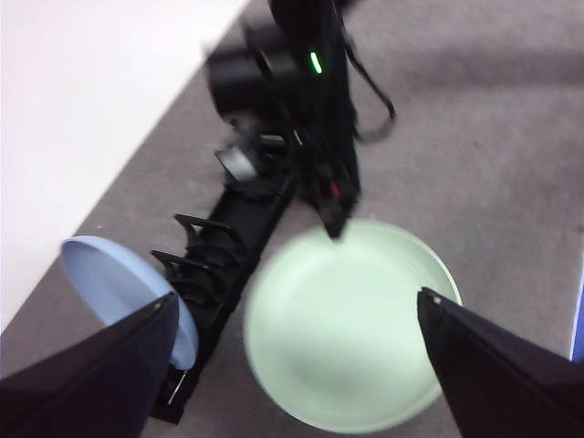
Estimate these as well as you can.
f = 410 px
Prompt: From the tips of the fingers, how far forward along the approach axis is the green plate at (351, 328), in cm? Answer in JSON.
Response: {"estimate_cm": 21.7}

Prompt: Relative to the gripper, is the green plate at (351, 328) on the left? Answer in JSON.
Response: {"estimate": false}

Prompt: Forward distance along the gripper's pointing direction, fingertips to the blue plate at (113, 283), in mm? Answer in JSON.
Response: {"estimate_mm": 334}

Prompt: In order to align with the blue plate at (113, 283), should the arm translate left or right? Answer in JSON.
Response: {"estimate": "left"}

